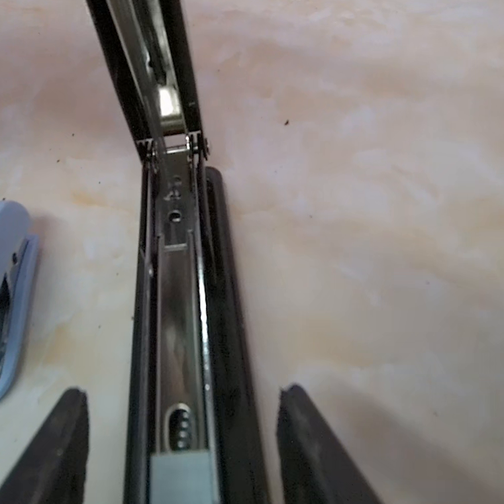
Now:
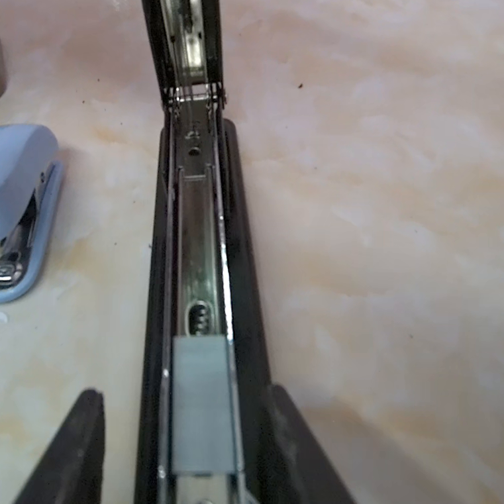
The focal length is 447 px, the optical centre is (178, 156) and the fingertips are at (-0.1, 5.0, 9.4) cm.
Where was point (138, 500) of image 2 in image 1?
out of view
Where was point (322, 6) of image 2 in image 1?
[301, 31]
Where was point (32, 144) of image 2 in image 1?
out of view
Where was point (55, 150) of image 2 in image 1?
[28, 224]
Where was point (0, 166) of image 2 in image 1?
out of view
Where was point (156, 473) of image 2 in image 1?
out of view
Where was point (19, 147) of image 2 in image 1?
out of view
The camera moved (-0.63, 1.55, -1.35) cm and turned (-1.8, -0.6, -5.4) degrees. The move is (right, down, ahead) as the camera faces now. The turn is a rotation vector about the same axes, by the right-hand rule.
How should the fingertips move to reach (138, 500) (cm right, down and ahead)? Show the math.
Match in image 1: out of view, so can't triangulate
Depth ≈ 9.0 cm
Right of the camera ≈ -0.8 cm
Down from the camera ≈ 6.5 cm
Offset = (right, down, depth) − fingertips = (-0.8, 6.5, 9.0) − (-0.1, 5.0, 9.4) = (-0.7, 1.5, -0.4) cm
Between the fingers? maybe
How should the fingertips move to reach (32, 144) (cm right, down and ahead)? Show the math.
Match in image 1: out of view, so can't triangulate
Depth ≈ 15.9 cm
Right of the camera = (x − centre x) × depth ÷ focal length = (32 − 178) × 15.9 ÷ 447 = -5.2 cm
Down from the camera = (y − centre y) × depth ÷ focal length = (144 − 156) × 15.9 ÷ 447 = -0.4 cm
Offset = (right, down, depth) − fingertips = (-5.2, -0.4, 15.9) − (-0.1, 5.0, 9.4) = (-5.1, -5.4, 6.5) cm
Between the fingers? no
